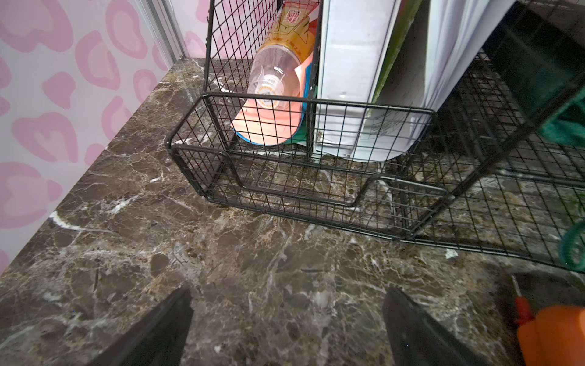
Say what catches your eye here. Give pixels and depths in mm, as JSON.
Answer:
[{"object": "bottle", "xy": [272, 82], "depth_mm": 219}]

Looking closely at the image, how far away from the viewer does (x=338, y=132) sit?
184 mm

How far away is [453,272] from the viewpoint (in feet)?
0.518

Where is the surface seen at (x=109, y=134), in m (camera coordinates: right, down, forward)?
(-0.266, -0.068, 0.309)

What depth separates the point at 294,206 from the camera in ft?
0.633

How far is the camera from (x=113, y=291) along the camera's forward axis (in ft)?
0.532

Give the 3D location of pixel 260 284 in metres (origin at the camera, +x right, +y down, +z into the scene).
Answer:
(-0.020, 0.075, 0.160)

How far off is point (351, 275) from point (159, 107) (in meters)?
0.321

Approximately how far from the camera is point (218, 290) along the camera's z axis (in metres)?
0.159

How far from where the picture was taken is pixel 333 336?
0.458 ft

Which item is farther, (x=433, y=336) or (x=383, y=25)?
(x=383, y=25)

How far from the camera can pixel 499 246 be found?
0.546 feet

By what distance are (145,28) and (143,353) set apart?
0.451 metres

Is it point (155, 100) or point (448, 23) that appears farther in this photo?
point (155, 100)

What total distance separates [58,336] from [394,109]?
284 millimetres

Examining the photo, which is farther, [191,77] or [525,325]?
[191,77]

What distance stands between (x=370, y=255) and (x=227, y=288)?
117 mm

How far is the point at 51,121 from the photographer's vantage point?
240mm
